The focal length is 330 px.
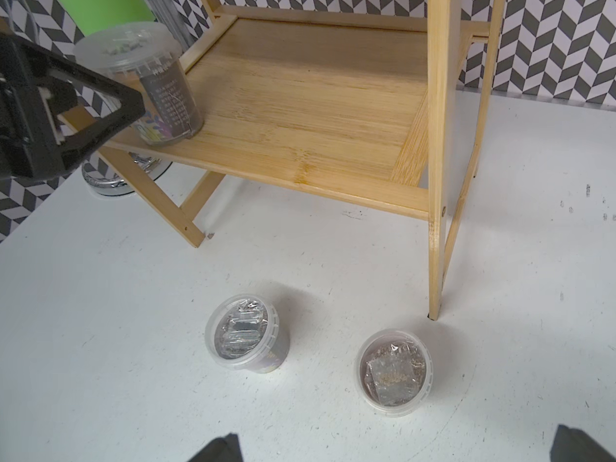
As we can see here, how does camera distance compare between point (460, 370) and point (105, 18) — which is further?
point (105, 18)

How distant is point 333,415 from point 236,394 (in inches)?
4.21

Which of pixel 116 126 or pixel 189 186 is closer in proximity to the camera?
pixel 116 126

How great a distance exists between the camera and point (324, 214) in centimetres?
46.1

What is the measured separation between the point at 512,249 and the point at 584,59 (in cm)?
31.8

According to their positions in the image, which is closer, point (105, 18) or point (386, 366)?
point (386, 366)

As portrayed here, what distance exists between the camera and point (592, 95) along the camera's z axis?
18.06 inches

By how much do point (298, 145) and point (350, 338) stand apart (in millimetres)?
199

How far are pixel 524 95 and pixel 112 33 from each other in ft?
1.822

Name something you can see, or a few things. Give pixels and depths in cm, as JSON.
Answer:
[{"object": "shelf", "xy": [313, 118], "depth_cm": 29.5}, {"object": "seed container", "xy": [145, 77], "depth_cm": 28.8}]

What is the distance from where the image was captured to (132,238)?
0.525m

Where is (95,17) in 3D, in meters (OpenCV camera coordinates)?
(-0.240, -0.230, 0.470)

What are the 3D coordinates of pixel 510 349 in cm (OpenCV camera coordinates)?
(21.0, 11.4, 29.9)

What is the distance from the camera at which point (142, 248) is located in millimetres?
508

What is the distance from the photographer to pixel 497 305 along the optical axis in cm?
32.8

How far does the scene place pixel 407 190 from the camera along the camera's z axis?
8.73 inches

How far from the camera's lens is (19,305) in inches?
19.91

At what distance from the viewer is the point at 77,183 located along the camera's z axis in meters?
0.626
